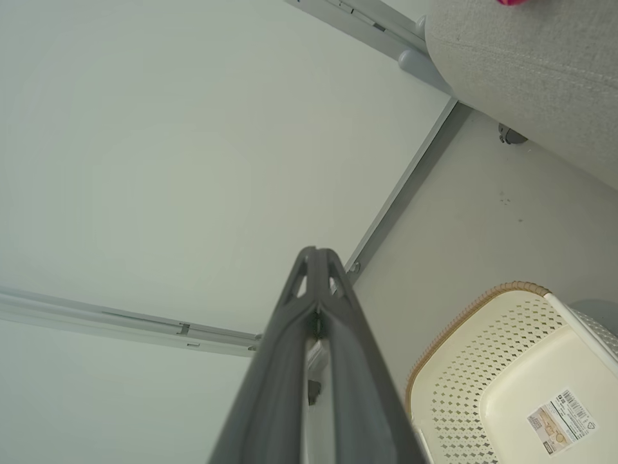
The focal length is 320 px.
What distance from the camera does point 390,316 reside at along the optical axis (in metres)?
0.840

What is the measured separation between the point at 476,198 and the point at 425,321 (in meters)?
0.292

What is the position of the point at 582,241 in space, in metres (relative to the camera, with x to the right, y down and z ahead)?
(0.404, 0.014, 0.461)

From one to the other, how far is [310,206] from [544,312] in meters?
0.559

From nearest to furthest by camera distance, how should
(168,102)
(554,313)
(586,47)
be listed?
(586,47) < (554,313) < (168,102)

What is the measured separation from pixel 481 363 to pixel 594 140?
0.393m

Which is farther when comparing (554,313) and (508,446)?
(508,446)

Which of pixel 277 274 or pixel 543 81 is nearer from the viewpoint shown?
pixel 543 81

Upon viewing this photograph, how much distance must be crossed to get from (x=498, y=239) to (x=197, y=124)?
2.183 ft

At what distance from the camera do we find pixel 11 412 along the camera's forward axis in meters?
0.762

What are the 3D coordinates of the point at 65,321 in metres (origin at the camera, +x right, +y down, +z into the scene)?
(-0.697, 0.256, 0.885)

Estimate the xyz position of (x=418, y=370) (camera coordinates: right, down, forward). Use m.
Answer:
(0.169, 0.216, 0.491)

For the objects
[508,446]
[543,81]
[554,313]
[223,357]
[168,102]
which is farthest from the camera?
[223,357]

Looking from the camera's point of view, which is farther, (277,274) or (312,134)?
(277,274)

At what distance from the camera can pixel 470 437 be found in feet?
1.579

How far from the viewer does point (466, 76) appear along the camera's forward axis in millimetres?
339

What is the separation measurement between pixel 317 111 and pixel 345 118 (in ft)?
0.219

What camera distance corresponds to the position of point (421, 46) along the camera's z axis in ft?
2.126

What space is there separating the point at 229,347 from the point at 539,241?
0.883 m

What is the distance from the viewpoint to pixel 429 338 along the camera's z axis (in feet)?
2.273

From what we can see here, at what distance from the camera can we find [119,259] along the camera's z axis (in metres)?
0.885

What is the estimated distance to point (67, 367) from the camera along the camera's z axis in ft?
2.638

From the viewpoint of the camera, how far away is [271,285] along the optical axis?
3.278ft
